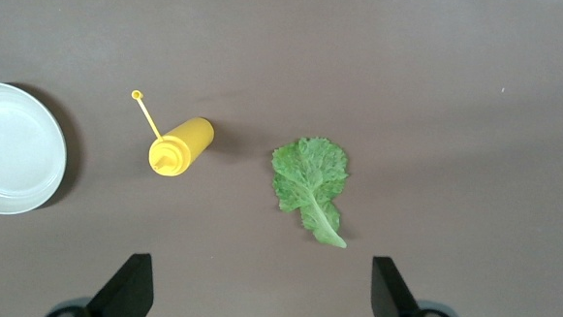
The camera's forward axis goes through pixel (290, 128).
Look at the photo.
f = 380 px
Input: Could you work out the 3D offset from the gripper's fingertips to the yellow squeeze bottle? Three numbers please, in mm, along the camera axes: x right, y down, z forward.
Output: -114, -38, 249
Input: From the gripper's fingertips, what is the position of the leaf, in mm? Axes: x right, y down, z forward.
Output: 40, -7, 384
